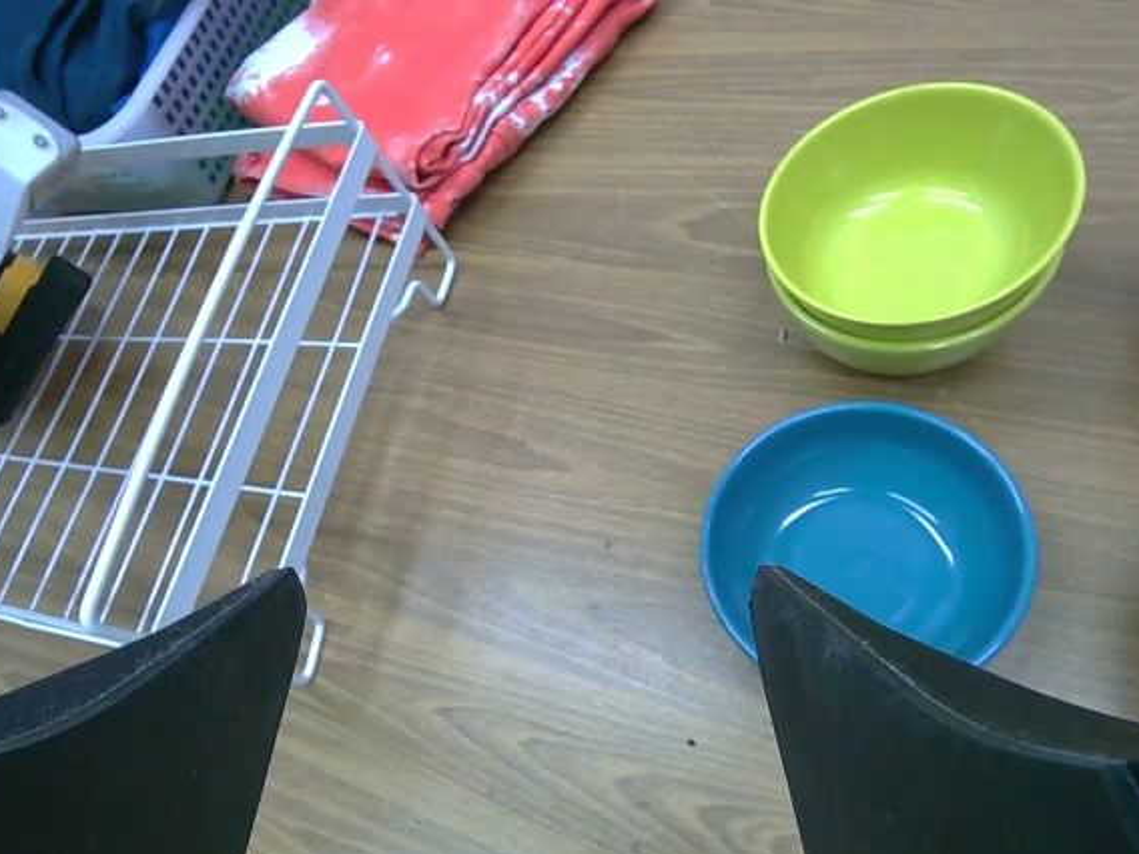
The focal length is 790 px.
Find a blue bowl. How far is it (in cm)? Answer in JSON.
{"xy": [881, 502], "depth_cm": 32.3}
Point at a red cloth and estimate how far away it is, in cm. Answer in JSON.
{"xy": [454, 81], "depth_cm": 47.4}
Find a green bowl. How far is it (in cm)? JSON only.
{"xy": [917, 211], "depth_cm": 33.8}
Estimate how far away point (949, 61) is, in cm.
41.2
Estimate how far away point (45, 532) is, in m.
0.497
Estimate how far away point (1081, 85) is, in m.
0.381
